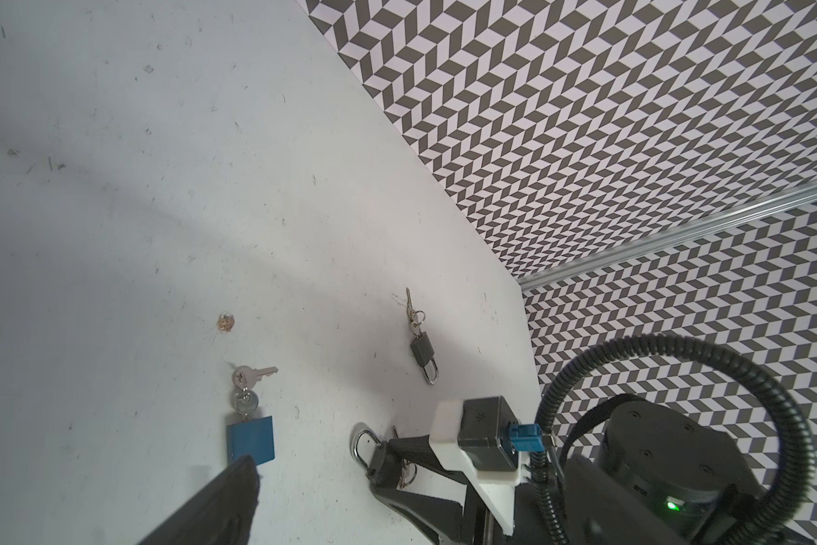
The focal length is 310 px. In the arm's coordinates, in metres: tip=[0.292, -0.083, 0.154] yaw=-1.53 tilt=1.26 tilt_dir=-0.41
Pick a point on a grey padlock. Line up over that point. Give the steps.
Grey padlock: at (421, 350)
Going straight down, the gripper lands at: (190, 490)
Gap right in the picture ≈ 0.207 m
Gap up in the picture ≈ 0.140 m
Picture right, in the arm's axes = (cos(yaw), sin(yaw)) = (cos(-1.53), sin(-1.53)) = (0.041, -0.999)
Picture up, in the arm's axes = (-sin(yaw), cos(yaw)) = (0.999, 0.041)
Move = gap right · picture right + gap up · picture up = 0.207 · (0.041, -0.999) + 0.140 · (0.999, 0.041) = (0.148, -0.201) m
Target = tip + move = (0.292, -0.083) + (0.148, -0.201) = (0.440, -0.284) m
Length of the move = √(0.148² + (-0.201)²) = 0.250 m
Lined up before the move (within 0.02 m)? 0.250 ≥ 0.02, so no
